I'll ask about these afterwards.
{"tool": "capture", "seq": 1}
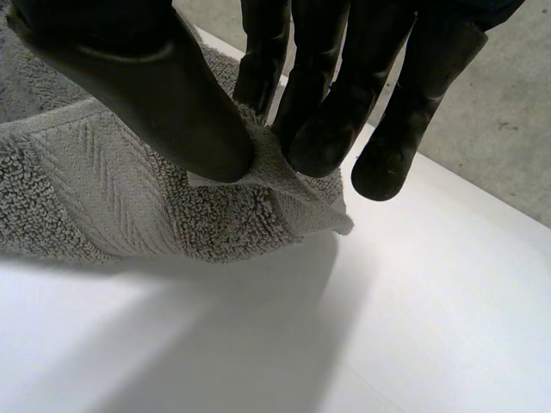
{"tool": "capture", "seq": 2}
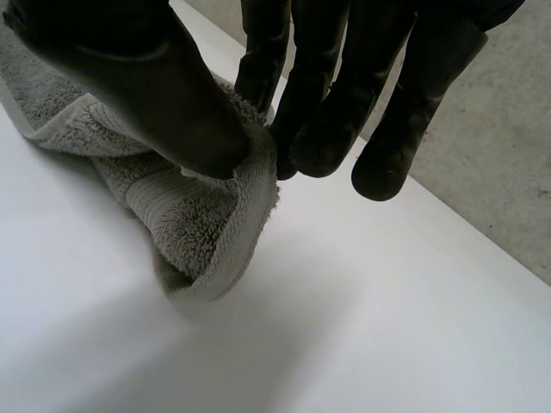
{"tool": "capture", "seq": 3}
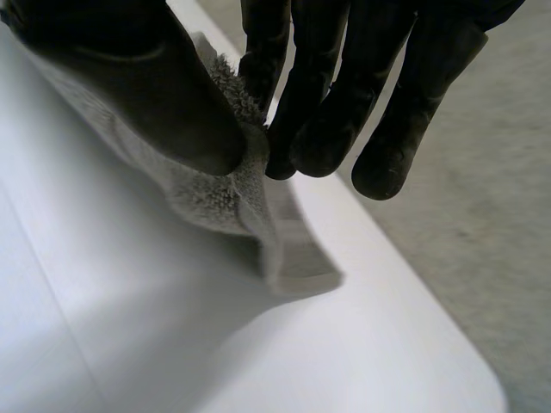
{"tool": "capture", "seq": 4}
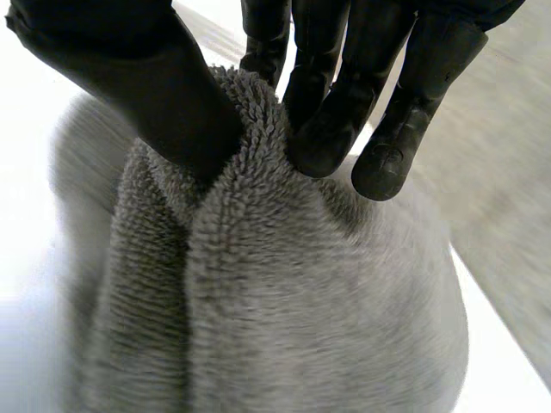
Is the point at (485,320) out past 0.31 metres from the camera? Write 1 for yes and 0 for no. 1
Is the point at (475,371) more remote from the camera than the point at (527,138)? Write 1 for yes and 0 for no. 0
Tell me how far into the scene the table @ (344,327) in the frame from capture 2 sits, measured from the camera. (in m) 0.220
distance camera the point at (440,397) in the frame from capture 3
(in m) 0.415
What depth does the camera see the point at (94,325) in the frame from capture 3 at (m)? 0.218
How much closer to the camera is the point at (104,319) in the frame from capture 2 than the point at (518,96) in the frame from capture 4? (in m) 0.420
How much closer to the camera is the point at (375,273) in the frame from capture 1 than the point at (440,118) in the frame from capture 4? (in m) 0.421
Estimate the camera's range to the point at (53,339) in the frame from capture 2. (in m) 0.136
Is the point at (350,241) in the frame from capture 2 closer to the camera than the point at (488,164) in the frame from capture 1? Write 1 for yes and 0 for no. 1
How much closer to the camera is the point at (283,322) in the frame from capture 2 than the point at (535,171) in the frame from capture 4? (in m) 0.346
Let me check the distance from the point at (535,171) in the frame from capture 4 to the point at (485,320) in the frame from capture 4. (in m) 0.255
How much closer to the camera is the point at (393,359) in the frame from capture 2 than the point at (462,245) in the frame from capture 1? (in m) 0.116
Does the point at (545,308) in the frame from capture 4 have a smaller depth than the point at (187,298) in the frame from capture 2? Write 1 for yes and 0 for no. 0
